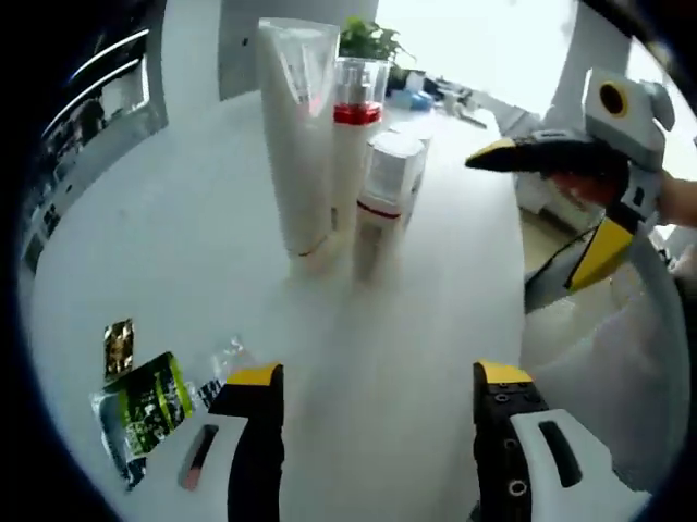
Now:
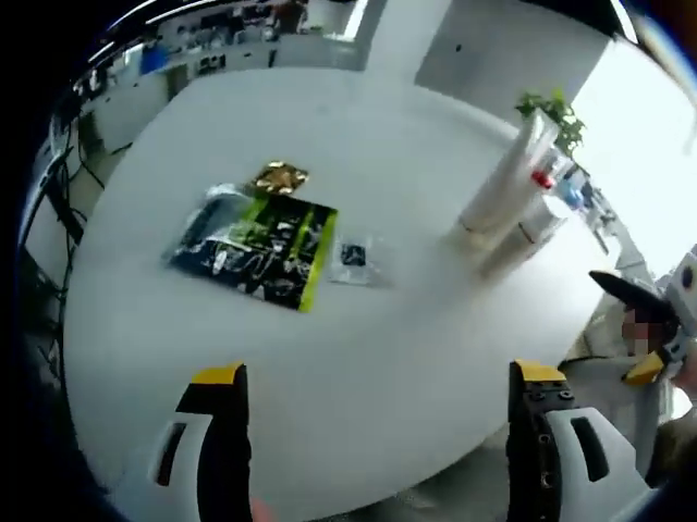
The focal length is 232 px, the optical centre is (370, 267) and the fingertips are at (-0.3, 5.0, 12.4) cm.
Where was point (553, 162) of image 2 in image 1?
[361, 79]
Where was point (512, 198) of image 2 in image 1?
[328, 172]
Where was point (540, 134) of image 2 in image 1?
[303, 54]
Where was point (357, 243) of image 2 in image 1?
[207, 378]
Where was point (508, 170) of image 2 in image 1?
[288, 144]
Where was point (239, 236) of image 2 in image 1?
[136, 446]
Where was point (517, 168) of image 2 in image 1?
[299, 129]
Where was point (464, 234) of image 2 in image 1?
[306, 260]
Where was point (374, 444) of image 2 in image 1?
out of view
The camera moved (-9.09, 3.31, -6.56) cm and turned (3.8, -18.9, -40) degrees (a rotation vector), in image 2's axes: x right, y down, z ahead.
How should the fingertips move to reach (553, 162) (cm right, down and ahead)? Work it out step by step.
In image 1: (361, 79)
Lens distortion: too large to triangulate
Depth ≈ 17.1 cm
Right of the camera ≈ 19.8 cm
Down from the camera ≈ -11.3 cm
From the fingertips = (right, down, depth) - fingertips = (19.8, -11.3, 17.1) - (-0.3, 5.0, 12.4) = (20.1, -16.3, 4.7) cm
Between the fingers? no
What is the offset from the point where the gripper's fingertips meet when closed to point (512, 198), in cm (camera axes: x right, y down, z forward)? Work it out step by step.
In image 1: (328, 172)
Lens distortion: too large to triangulate
Depth ≈ 20.9 cm
Right of the camera ≈ 15.4 cm
Down from the camera ≈ -7.5 cm
From the fingertips = (right, down, depth) - fingertips = (15.4, -7.5, 20.9) - (-0.3, 5.0, 12.4) = (15.7, -12.5, 8.5) cm
Between the fingers? no
